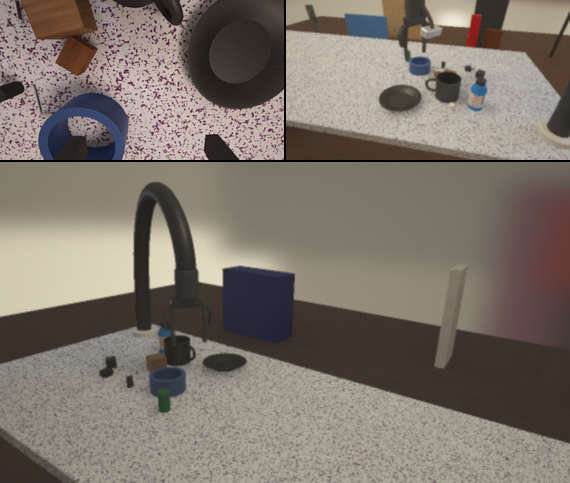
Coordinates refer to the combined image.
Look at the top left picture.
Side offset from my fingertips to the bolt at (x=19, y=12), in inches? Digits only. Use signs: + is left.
+5.7
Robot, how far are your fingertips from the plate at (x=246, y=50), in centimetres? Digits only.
17.6
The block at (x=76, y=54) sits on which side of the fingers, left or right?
left
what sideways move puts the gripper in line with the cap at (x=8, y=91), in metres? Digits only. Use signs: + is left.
+0.161
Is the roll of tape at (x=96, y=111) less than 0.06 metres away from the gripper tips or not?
No
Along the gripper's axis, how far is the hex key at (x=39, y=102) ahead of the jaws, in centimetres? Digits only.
10.8
